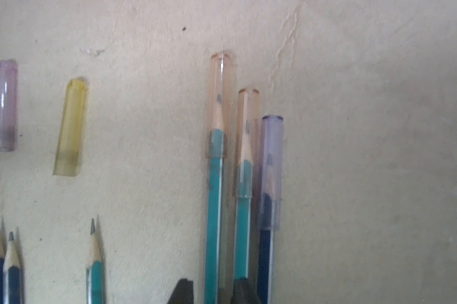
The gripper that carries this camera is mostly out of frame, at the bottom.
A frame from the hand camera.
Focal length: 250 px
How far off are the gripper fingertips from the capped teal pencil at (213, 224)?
The Euclidean distance from the gripper fingertips to the capped teal pencil at (213, 224) is 29 millimetres.
